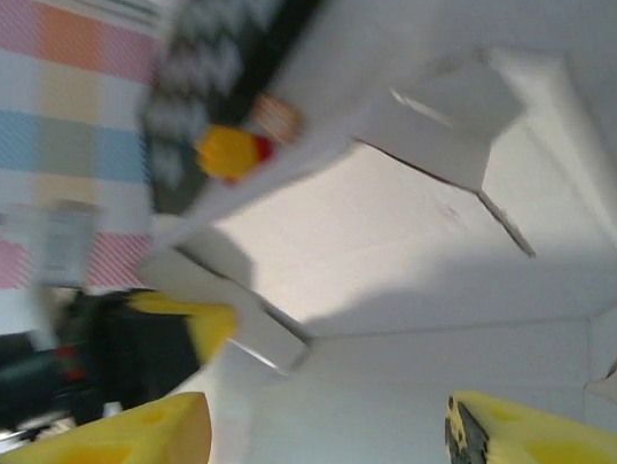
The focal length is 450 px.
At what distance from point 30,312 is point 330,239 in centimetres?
17.1

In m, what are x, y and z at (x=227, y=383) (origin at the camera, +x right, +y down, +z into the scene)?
(-0.088, 0.165, 0.489)

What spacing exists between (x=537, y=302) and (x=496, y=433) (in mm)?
160

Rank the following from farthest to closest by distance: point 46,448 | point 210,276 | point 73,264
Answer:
point 210,276 > point 73,264 > point 46,448

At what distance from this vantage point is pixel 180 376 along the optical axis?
0.877 ft

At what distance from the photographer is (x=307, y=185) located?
167 millimetres

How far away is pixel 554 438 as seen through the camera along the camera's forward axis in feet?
0.222

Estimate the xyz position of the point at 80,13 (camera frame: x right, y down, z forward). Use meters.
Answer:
(-0.366, -0.351, 0.736)

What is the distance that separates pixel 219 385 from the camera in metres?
0.504

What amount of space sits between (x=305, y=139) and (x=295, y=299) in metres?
0.167

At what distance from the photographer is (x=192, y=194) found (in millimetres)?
554

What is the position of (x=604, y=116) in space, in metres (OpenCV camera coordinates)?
(0.134, -0.052, 0.201)

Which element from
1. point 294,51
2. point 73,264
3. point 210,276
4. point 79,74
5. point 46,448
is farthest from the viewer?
point 79,74

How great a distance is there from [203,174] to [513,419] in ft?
1.597

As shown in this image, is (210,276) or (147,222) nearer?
(210,276)

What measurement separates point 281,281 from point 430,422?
123 mm

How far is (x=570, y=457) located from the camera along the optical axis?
6.8 centimetres

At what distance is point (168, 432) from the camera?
0.237 feet

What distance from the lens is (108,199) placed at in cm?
75.0

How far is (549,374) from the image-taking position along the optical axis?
8.37 inches

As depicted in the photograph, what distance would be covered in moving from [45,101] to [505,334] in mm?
739

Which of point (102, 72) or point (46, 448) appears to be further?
point (102, 72)

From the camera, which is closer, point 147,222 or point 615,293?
point 615,293
